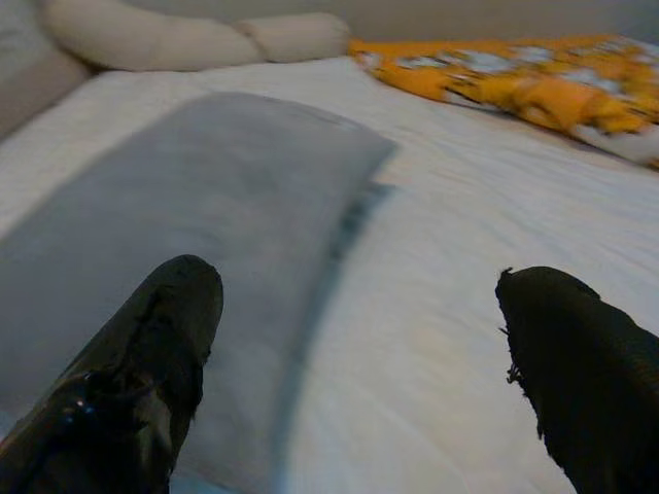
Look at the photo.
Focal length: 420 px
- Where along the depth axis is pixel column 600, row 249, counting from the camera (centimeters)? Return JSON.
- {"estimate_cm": 44.3}
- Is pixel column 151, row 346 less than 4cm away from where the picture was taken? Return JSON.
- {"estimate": false}
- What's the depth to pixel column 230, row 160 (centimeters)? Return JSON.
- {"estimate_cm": 32.0}
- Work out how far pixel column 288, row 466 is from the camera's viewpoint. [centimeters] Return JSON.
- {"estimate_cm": 28.4}
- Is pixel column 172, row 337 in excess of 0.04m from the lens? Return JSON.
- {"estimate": true}
